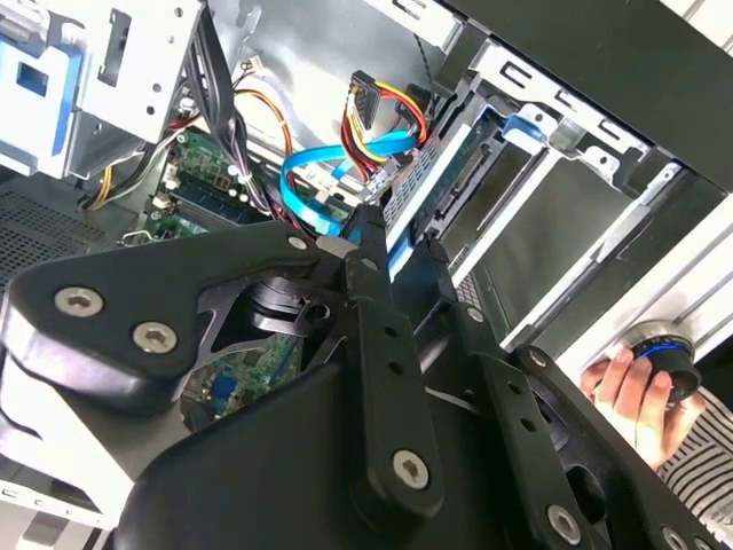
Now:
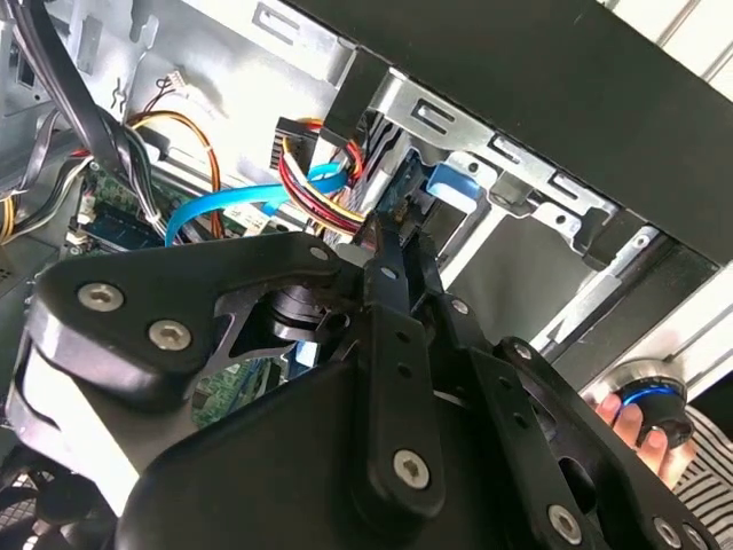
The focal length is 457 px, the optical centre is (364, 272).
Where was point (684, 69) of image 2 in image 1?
[703, 37]
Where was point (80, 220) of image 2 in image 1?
[168, 186]
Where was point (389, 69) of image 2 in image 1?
[487, 38]
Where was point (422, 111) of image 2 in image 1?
[508, 71]
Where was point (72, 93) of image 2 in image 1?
[214, 63]
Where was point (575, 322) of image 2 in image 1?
[614, 243]
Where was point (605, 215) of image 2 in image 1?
[640, 154]
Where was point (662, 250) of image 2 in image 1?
[683, 181]
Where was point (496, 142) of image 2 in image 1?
[561, 95]
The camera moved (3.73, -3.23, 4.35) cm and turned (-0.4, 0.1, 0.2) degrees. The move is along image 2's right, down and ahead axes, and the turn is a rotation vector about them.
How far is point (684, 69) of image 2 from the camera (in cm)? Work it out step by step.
Match in image 1: (703, 37)
Lens distortion: small
Corrected for the turn = (703, 37) rotated by (0.4, -0.1, -0.2) degrees = (702, 32)
Disparity in y = 32 - 69 = -37 px
Pixels from centre = 32 - 272 = -240 px
Depth = (focal length * move down - pixels from centre * move ahead) / disparity = (457 * (-3.23) - (-240) * 4.35) / (-37) = (-1476.11 - (-1044)) / (-37) = -432.11 / (-37) = 11.7 cm
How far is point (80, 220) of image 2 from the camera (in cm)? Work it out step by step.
Match in image 1: (168, 186)
Lens distortion: small
Corrected for the turn = (168, 186) rotated by (0.4, -0.1, -0.2) degrees = (166, 183)
Disparity in x = 166 - 80 = 86 px
Pixels from centre = 166 - 364 = -198 px
Depth = (focal length * move right - pixels from centre * move ahead) / disparity = (457 * 3.73 - (-198) * 4.35) / 86 = (1704.61 - (-861.3)) / 86 = 2565.91 / 86 = 29.8 cm
